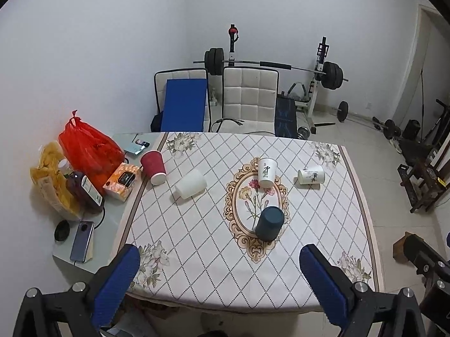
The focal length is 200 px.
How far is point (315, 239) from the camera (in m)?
0.54
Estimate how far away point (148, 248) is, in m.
0.55
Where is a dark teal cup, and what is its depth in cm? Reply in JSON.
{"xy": [269, 222], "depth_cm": 47.6}
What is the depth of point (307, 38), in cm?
159.8
